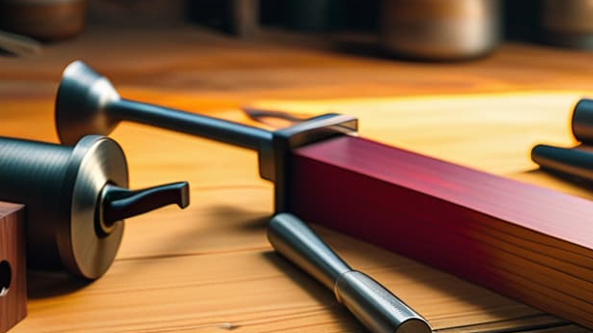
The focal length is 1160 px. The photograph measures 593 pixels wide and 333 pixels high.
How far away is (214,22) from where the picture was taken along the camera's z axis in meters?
2.04

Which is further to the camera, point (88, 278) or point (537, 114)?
point (537, 114)

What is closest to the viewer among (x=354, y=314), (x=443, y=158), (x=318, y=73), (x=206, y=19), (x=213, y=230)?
(x=354, y=314)

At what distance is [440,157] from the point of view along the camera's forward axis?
111cm

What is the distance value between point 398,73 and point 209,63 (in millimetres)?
281

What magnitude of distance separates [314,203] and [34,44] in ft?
3.16

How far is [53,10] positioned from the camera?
5.95 ft

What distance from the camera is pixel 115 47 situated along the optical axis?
1815 mm

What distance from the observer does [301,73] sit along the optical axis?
62.9 inches

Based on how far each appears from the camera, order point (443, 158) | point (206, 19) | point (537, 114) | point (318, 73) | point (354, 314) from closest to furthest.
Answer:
point (354, 314) < point (443, 158) < point (537, 114) < point (318, 73) < point (206, 19)

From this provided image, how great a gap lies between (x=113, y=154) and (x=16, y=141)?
0.21ft

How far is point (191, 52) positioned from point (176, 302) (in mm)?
1040

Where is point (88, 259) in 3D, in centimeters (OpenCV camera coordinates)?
(-14, 6, 78)

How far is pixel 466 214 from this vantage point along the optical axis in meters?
0.78

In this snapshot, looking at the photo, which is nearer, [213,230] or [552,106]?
[213,230]

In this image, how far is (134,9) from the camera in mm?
2056

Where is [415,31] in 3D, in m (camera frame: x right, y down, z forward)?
(0.17, -0.19, 1.66)

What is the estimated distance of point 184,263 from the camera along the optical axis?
33.3 inches

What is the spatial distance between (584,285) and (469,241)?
108 mm

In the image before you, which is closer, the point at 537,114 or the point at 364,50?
the point at 537,114

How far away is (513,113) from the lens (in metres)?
1.31

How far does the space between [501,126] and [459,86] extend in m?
0.25

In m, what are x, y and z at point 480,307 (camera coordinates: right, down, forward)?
(0.12, 0.09, 0.74)
